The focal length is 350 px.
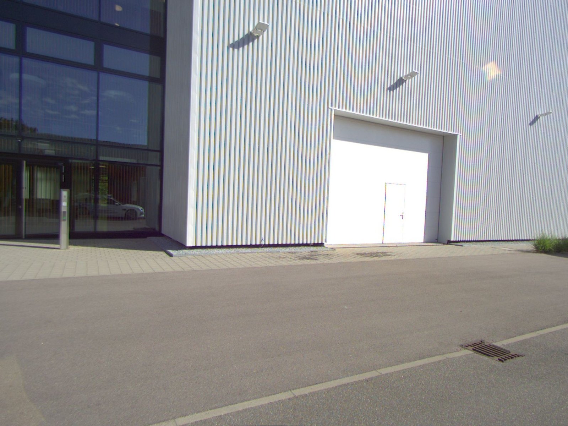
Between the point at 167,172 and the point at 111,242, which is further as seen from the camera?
the point at 167,172

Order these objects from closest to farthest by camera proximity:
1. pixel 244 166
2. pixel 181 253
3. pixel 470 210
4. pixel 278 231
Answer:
1. pixel 181 253
2. pixel 244 166
3. pixel 278 231
4. pixel 470 210

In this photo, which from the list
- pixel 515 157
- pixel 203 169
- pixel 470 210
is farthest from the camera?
pixel 515 157

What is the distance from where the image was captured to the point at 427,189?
49.1 feet

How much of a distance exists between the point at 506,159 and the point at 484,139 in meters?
2.00

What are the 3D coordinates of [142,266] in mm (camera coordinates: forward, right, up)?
(7072, -2900, -1049)

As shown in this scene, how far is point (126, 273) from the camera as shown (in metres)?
6.45

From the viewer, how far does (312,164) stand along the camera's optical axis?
36.8ft

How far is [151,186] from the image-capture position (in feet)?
41.0

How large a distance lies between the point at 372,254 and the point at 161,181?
762 centimetres

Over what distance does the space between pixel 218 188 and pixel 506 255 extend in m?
9.55

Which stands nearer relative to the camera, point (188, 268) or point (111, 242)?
point (188, 268)

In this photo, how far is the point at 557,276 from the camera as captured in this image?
8693 mm

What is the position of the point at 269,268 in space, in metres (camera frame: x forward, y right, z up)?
(7.63, -0.32, -1.16)

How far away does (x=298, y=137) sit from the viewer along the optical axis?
10914 millimetres

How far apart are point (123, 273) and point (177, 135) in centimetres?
496

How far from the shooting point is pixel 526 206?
17572 mm

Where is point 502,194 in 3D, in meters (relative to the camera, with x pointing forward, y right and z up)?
(16.56, 10.16, 0.81)

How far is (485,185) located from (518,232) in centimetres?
361

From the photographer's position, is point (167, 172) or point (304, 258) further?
point (167, 172)

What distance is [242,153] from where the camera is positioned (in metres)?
10.0

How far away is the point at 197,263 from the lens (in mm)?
7626

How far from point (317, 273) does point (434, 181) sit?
9922 mm
